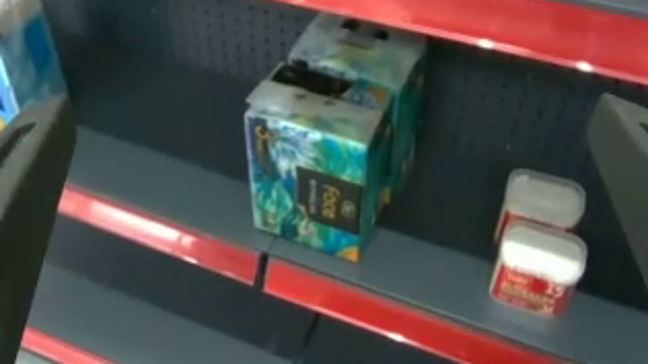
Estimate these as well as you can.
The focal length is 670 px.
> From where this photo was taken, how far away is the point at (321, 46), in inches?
28.6 in.
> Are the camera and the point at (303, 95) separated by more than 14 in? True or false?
True.
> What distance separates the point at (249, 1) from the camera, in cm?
84.8 cm.
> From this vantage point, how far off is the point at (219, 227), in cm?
78.2 cm.
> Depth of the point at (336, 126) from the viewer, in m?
0.647 m.
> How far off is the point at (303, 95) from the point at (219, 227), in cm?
20.6 cm.
